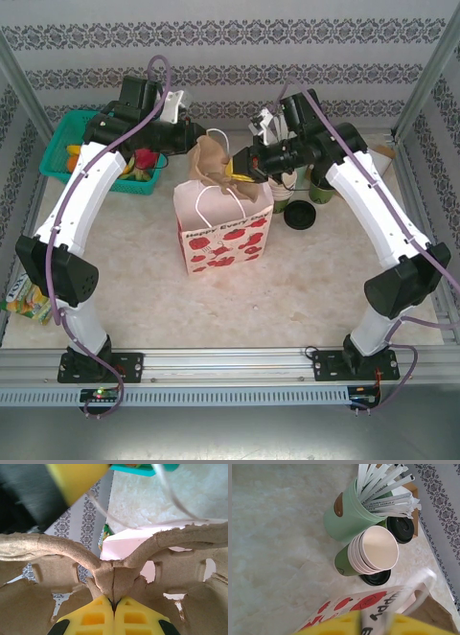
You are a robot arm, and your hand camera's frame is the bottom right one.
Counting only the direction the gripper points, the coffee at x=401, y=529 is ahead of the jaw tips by 35.6 centimeters.
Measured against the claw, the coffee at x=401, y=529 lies right.
